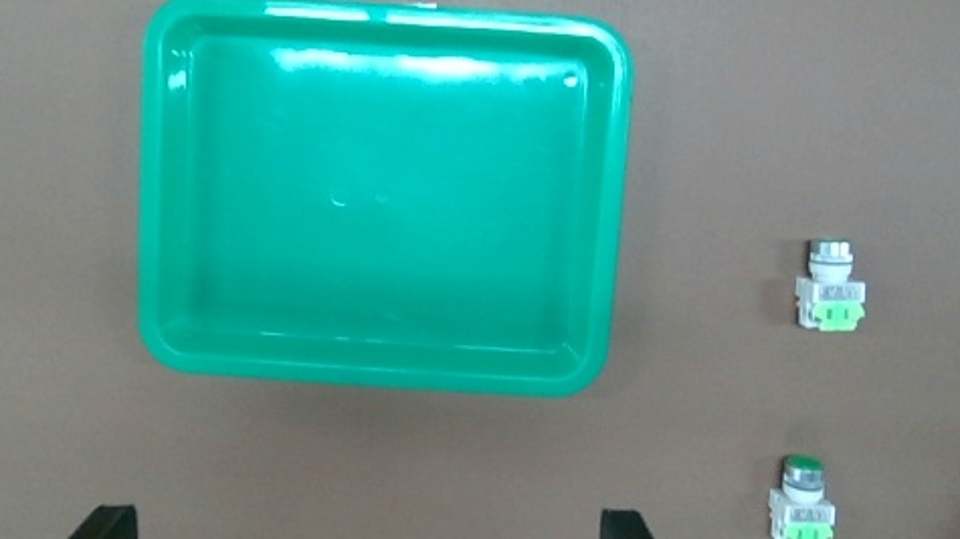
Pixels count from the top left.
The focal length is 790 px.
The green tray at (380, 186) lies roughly 41 cm from the fingertips.
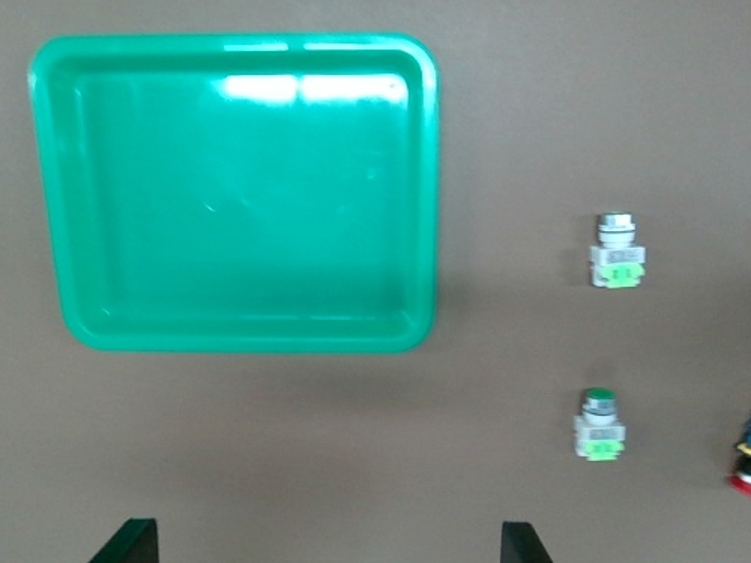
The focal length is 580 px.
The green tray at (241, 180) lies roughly 40 cm from the fingertips.
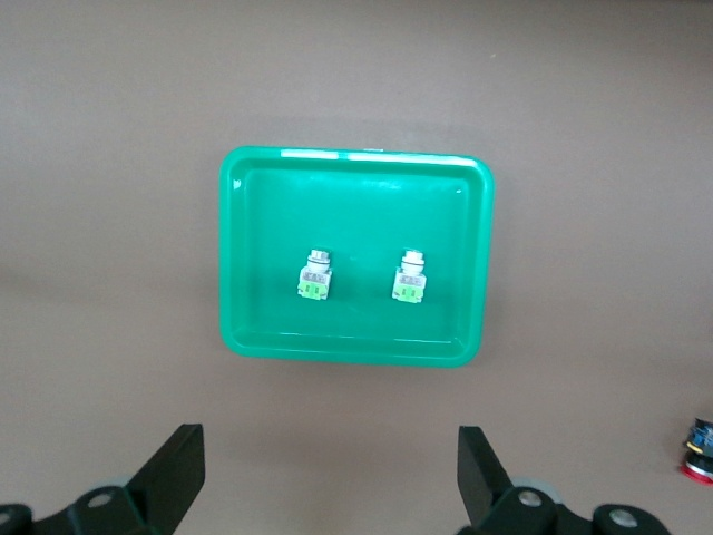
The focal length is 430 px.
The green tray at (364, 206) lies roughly 41 cm from the fingertips.
